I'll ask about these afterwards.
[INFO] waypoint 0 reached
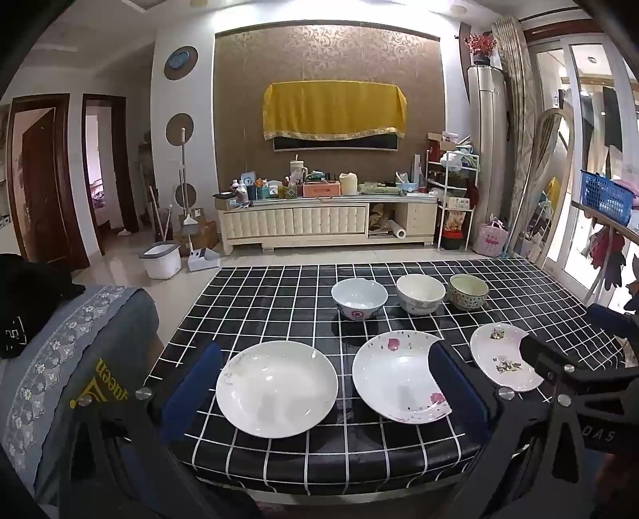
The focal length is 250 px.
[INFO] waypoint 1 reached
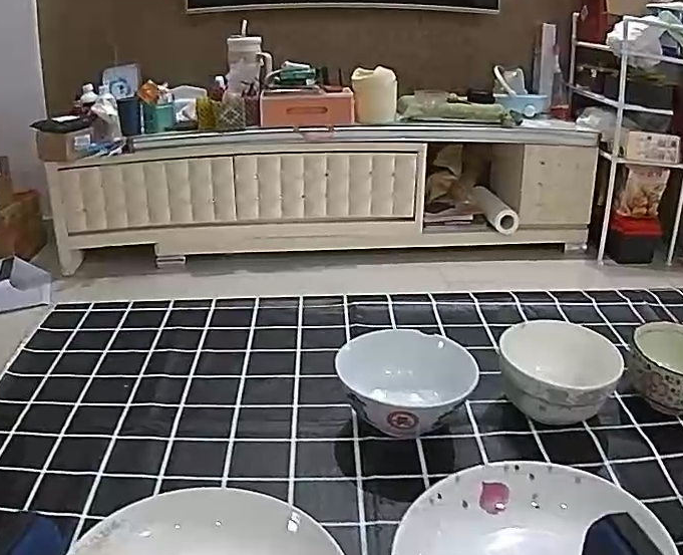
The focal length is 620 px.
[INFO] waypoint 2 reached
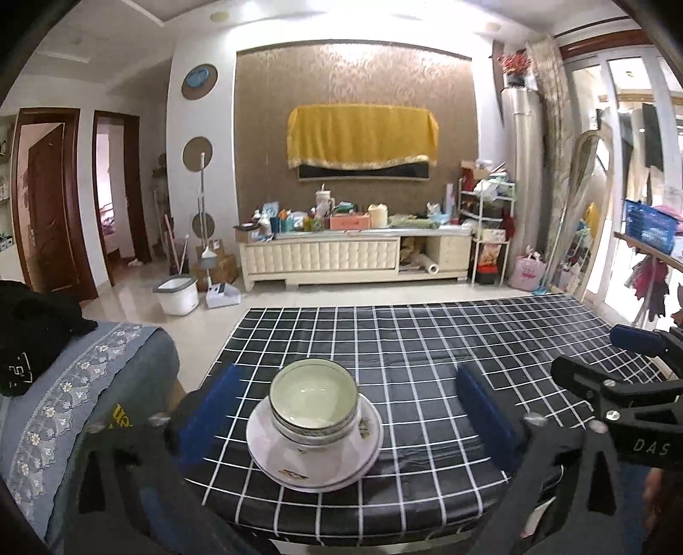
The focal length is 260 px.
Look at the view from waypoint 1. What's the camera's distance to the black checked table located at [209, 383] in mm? 556
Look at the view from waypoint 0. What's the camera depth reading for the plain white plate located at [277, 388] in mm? 337
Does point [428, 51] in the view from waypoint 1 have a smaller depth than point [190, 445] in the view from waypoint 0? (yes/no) No.
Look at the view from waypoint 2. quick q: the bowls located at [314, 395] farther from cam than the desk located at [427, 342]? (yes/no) No.
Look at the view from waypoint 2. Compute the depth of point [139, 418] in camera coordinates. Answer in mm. 431
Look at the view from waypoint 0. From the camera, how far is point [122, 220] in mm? 2765
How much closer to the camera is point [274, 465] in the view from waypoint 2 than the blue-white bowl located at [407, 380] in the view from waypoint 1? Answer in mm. 262
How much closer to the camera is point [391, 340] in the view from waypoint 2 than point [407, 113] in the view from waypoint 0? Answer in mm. 1164
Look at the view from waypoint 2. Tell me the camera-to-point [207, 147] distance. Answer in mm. 1751
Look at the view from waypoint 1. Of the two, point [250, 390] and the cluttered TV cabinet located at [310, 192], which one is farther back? cluttered TV cabinet located at [310, 192]
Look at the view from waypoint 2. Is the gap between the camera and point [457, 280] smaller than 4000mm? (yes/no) Yes.
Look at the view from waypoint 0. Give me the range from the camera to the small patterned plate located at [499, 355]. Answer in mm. 354
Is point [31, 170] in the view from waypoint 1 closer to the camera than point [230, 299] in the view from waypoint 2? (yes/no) No.
